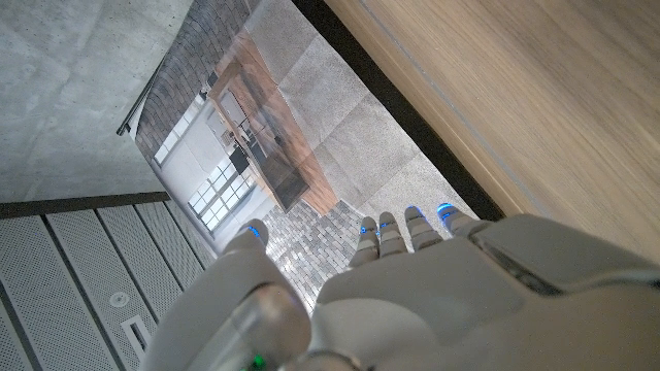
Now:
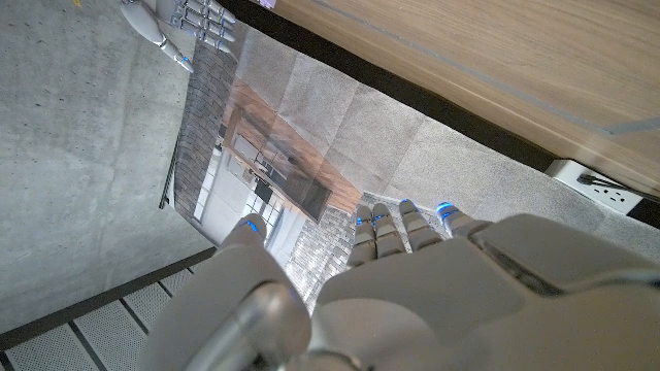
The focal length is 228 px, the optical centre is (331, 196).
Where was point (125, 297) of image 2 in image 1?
[49, 215]
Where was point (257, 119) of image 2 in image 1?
[254, 83]
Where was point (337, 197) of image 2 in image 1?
[313, 195]
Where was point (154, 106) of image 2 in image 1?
[139, 19]
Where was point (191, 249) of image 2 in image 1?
[142, 187]
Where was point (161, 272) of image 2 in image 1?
[100, 200]
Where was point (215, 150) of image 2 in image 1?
[198, 97]
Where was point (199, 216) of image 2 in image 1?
[161, 160]
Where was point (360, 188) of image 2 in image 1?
[338, 194]
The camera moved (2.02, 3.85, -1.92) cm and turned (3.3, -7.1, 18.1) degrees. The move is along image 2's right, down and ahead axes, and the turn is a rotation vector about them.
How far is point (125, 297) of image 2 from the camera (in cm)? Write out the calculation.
Match in image 1: (49, 215)
Lens distortion: small, but non-square pixels can throw off triangulation
Depth by eye: about 130.5 cm
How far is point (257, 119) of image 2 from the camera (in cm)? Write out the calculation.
Match in image 1: (254, 83)
Lens distortion: small, but non-square pixels can throw off triangulation
Depth by eye: about 83.8 cm
